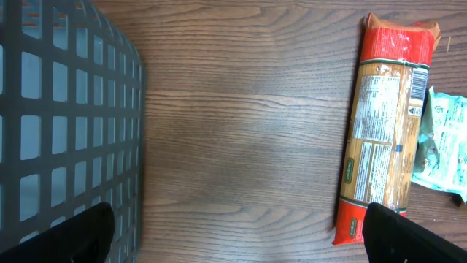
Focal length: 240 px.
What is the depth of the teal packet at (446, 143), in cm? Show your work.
True span ≈ 12.1 cm
Endpoints: (439, 190), (454, 96)
Span in pixels = √((454 - 439)² + (190 - 96)²) = 95 px
Depth = focal length × true span / span in pixels = 240 × 12.1 / 95 = 30.6 cm
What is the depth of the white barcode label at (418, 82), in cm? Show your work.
True span ≈ 4.4 cm
Endpoints: (416, 103), (421, 68)
Span in pixels = √((421 - 416)² + (103 - 68)²) = 35 px
Depth = focal length × true span / span in pixels = 240 × 4.4 / 35 = 30.2 cm
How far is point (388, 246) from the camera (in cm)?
7.4
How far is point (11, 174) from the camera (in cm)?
12.8
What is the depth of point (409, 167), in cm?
29.4
